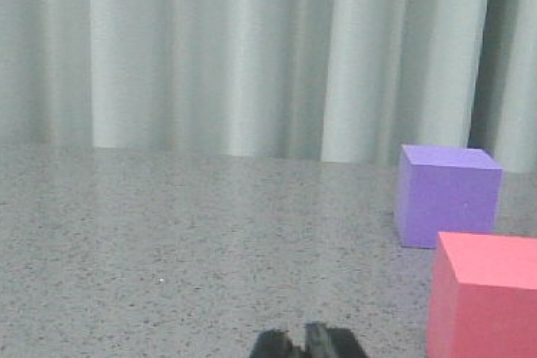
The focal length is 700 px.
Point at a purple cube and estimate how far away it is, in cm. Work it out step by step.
Position in the image: (448, 185)
Edge pixels: (396, 194), (496, 201)
Span in the image = √((496 − 396)² + (201 − 194)²) = 100 px
Real span ≈ 6.9 cm
Depth = focal length × real span ÷ span in the image = 700 × 6.9 ÷ 100 = 48.3 cm
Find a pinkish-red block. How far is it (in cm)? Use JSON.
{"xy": [519, 307], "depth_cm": 28.1}
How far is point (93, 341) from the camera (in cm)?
33.9
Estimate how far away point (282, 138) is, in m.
0.752
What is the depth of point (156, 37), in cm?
71.2
